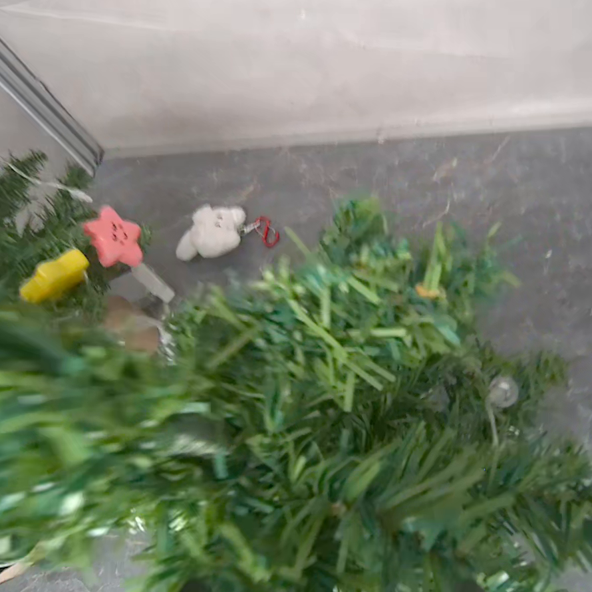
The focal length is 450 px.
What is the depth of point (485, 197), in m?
0.51
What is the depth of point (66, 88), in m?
0.71
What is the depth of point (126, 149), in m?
0.76
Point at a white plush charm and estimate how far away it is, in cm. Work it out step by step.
Pixel: (212, 230)
Opposite edges: (184, 232), (242, 235)
Size in pixels = sqrt((242 - 184)**2 + (235 - 232)**2) = 58 px
Real size ~ 7.6 cm
Depth = focal length * real size / size in pixels = 450 * 7.6 / 58 = 59.0 cm
